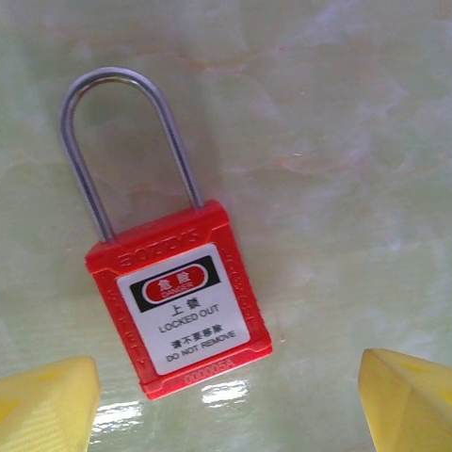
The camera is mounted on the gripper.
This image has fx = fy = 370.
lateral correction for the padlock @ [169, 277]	Left
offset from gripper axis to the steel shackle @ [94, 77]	Left: 3.7 centimetres, up: 6.7 centimetres
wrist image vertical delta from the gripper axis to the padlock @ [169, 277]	Up: 2.0 centimetres
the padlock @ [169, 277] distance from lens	9.6 centimetres
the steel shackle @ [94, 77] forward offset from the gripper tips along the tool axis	3.9 centimetres
